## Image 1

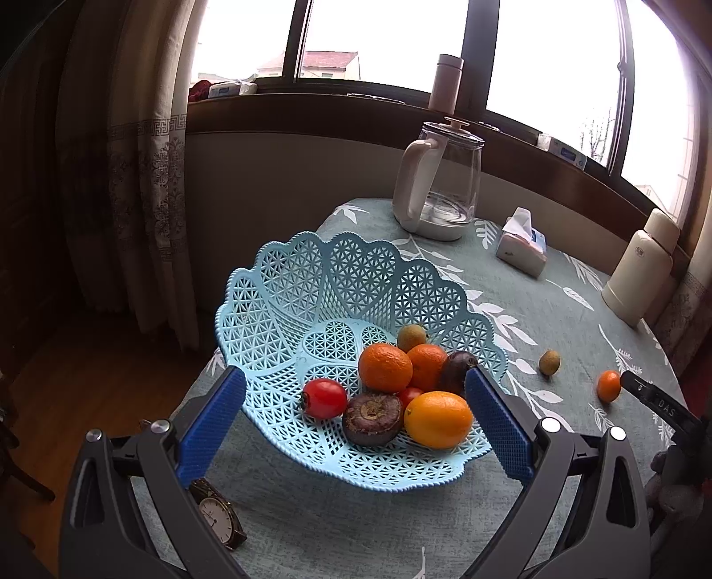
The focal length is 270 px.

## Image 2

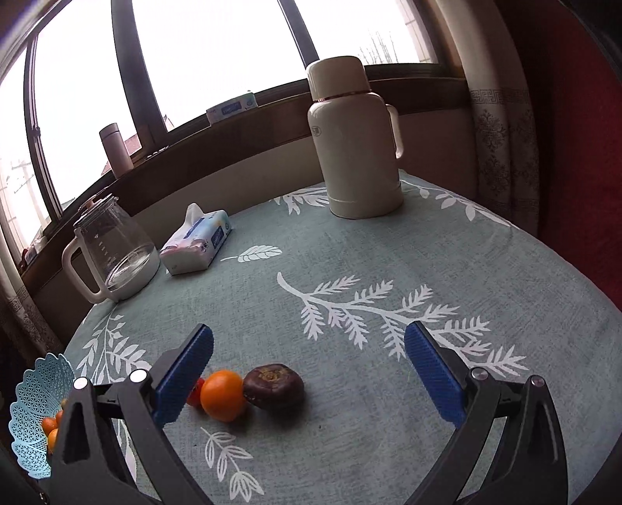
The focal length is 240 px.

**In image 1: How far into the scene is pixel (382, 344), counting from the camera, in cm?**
19.1cm

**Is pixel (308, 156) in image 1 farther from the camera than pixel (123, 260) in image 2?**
yep

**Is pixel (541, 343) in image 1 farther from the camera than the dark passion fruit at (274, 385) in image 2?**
yep

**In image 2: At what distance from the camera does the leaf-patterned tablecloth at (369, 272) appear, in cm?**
24.7cm

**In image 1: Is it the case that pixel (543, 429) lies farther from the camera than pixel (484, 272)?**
nope

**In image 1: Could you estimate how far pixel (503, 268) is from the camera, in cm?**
39.9cm

